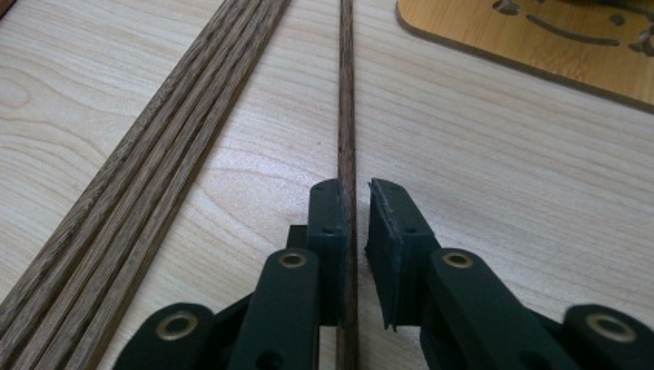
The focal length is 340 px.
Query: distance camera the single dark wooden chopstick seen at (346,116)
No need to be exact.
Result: approx. 5 in
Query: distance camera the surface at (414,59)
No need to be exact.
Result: approx. 5 in
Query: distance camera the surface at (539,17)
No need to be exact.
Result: approx. 5 in
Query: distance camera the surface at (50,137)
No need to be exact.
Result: approx. 5 in
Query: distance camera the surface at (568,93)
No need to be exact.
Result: approx. 5 in
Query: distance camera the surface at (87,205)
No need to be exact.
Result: approx. 5 in
